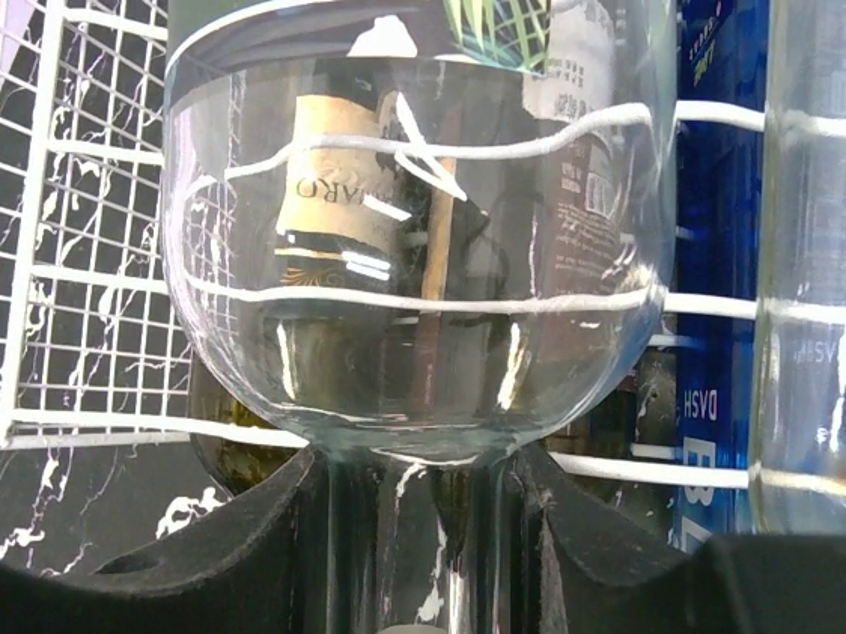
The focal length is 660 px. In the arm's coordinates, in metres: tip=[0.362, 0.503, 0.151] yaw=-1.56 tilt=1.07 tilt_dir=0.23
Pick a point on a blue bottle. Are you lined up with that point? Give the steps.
Blue bottle: pixel (712, 38)
Going straight down, the gripper lands at: (424, 445)
Offset right in the image ≈ 0.069 m
Offset up in the image ≈ 0.107 m
Image right, in the arm's axes = (cos(yaw), sin(yaw)) = (cos(-1.56), sin(-1.56)) = (0.011, -1.000)
Image up, in the arm's axes = (-sin(yaw), cos(yaw)) = (1.000, 0.011)
Move = offset right · image right + offset up · image up = 0.069 · (0.011, -1.000) + 0.107 · (1.000, 0.011) = (0.108, -0.068) m
Target = tip + move = (0.362, 0.503) + (0.108, -0.068) = (0.470, 0.435) m
Distance to move = √(0.108² + (-0.068)²) = 0.128 m
Lined up (within 0.02 m)? 0.128 ≥ 0.02, so no
